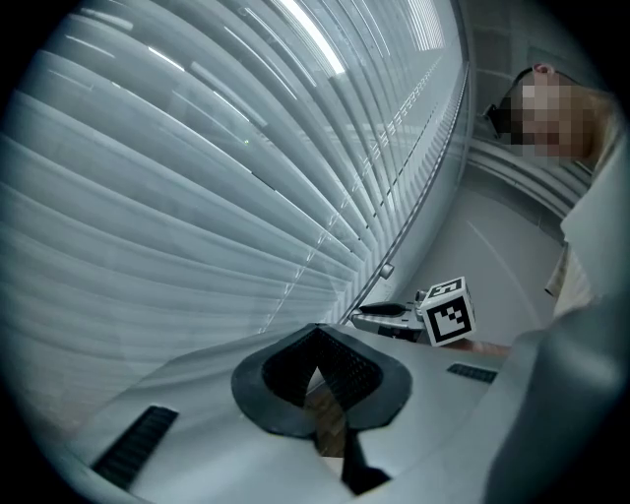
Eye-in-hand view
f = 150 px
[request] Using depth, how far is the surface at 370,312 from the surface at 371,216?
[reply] 7.4in
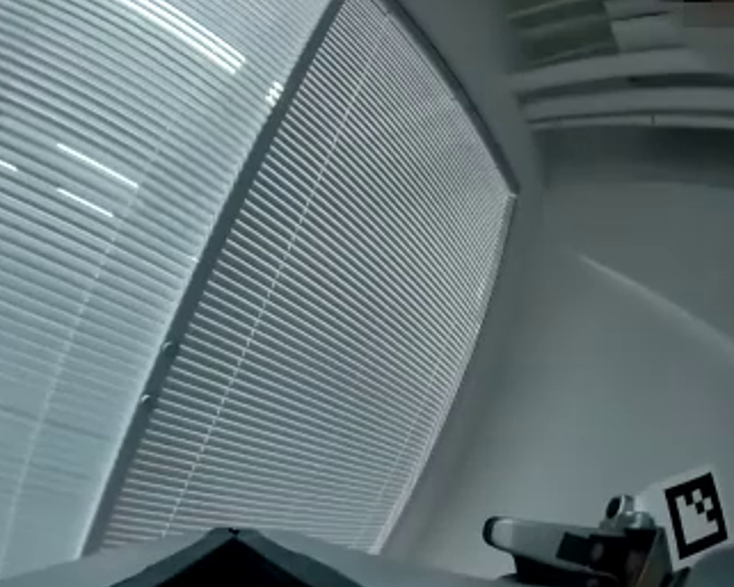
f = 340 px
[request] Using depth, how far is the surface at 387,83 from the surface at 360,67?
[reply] 4.2in
